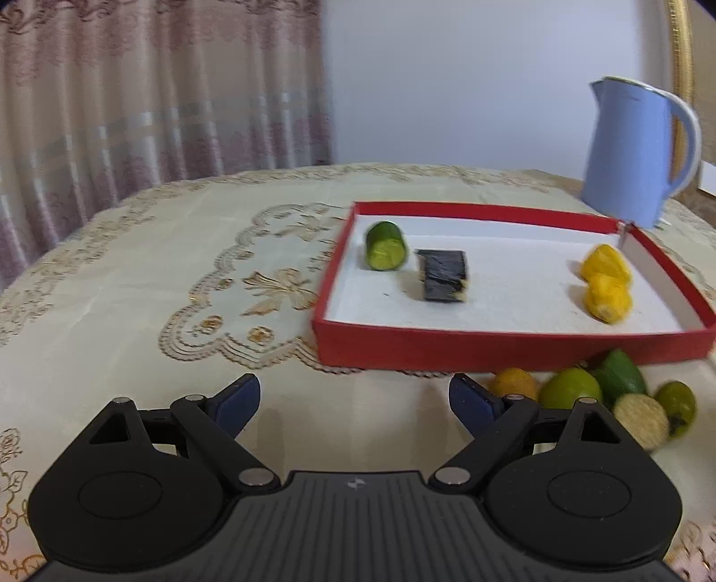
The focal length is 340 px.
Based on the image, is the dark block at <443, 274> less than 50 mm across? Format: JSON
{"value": true}
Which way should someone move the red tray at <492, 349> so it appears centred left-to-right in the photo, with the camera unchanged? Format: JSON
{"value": "left"}
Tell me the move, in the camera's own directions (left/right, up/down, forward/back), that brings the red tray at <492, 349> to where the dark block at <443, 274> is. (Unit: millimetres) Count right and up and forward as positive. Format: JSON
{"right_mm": -14, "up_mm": 42, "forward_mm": 50}
